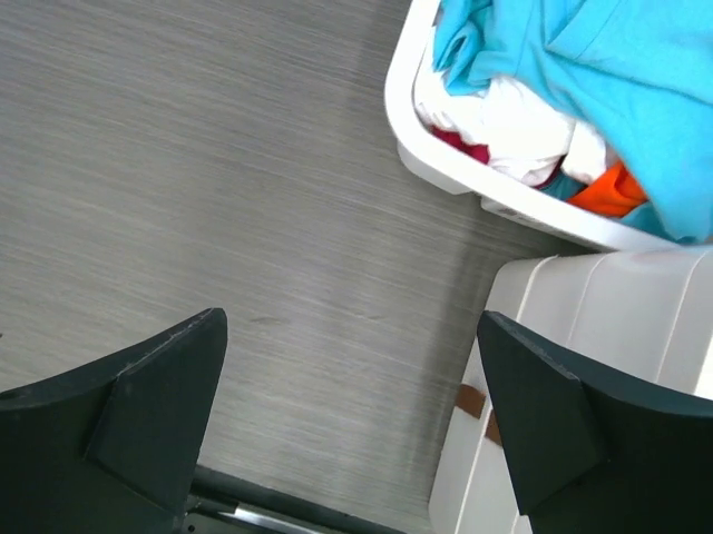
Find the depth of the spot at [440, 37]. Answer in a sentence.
The distance between the lens and the spot at [440, 37] is 27.6 centimeters.
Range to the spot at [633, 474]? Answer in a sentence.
From the viewpoint of this photo, the spot at [633, 474] is 6.6 centimeters away.
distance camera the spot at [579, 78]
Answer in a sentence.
From the viewpoint of this photo, the spot at [579, 78] is 24.9 centimeters away.
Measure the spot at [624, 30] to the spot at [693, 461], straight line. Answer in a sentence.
The estimated distance from the spot at [693, 461] to the spot at [624, 30] is 25.8 centimeters.
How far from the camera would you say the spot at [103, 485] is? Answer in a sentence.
The z-distance from the camera to the spot at [103, 485] is 7.9 centimeters.
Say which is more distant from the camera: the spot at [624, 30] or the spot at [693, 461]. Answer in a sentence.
Of the spot at [624, 30] and the spot at [693, 461], the camera is farther from the spot at [624, 30].
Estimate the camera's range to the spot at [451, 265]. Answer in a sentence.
The distance between the lens and the spot at [451, 265] is 42.4 centimeters.
